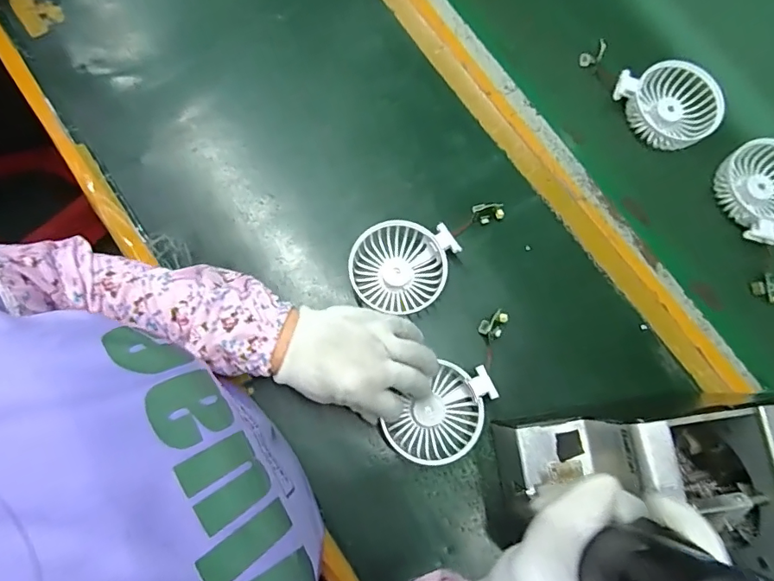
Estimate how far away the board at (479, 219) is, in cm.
47.7
